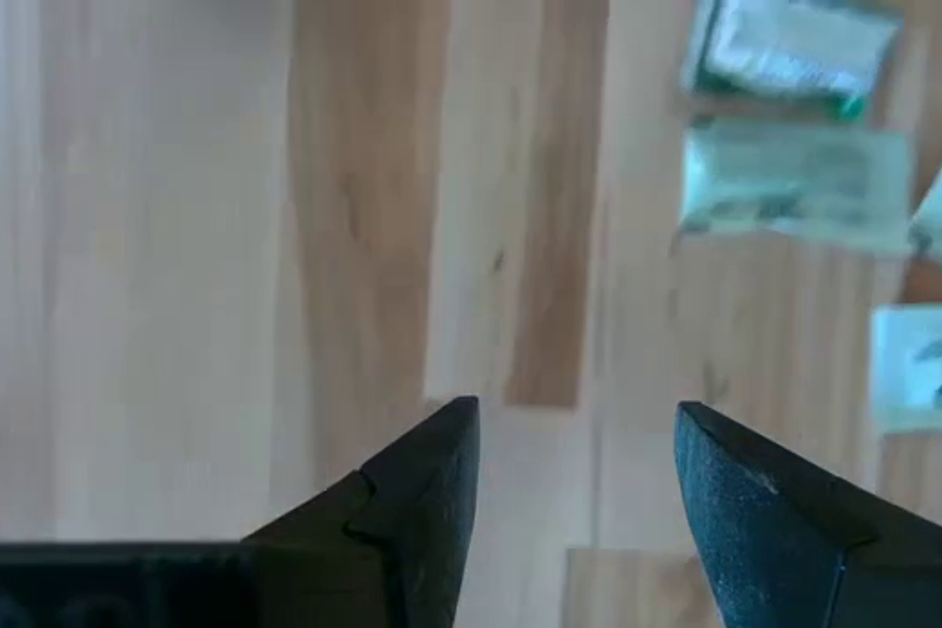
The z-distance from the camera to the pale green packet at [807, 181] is 161 millimetres.
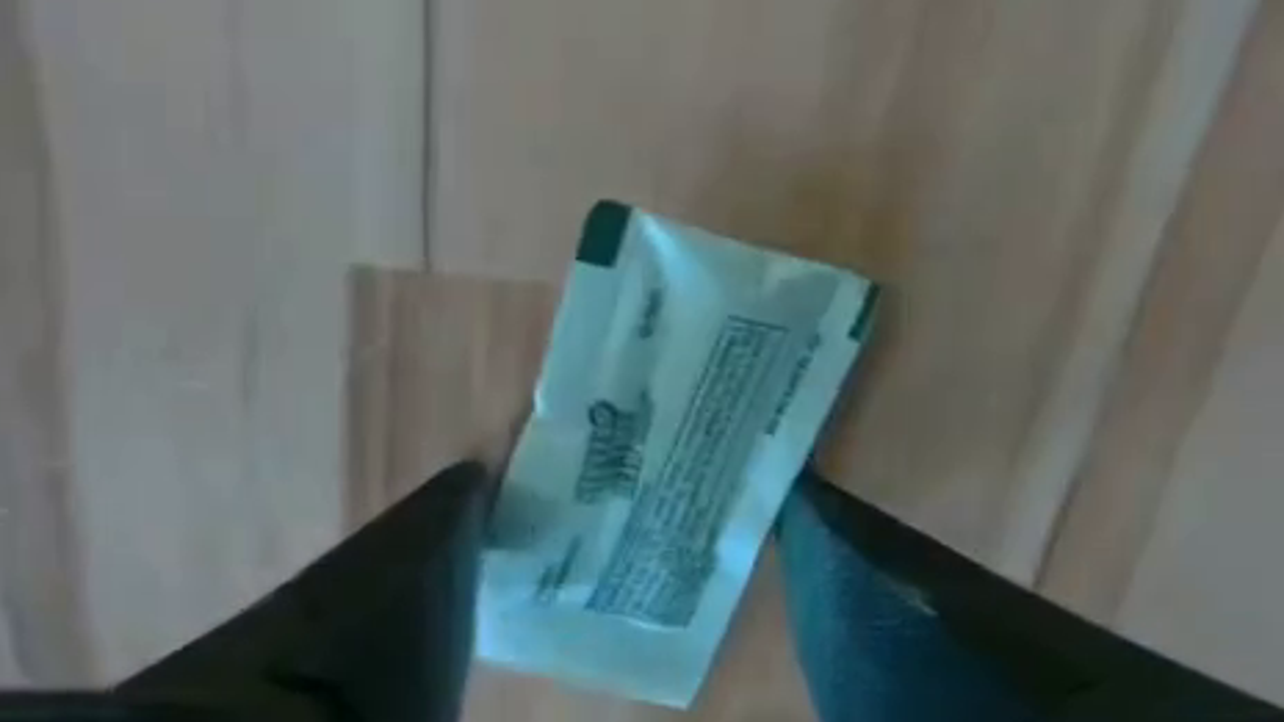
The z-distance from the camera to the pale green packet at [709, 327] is 96 millimetres.
